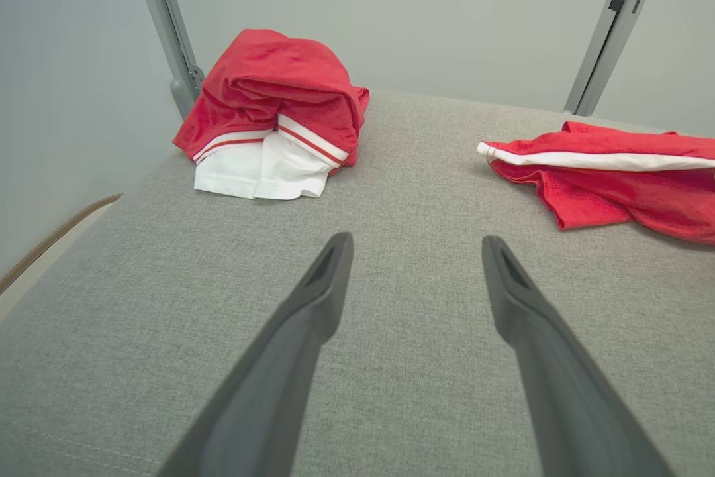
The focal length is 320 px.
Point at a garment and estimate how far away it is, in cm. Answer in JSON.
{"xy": [686, 184], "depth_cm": 25.5}
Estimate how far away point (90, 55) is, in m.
0.53
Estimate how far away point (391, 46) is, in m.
0.77
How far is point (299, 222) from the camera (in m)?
0.27
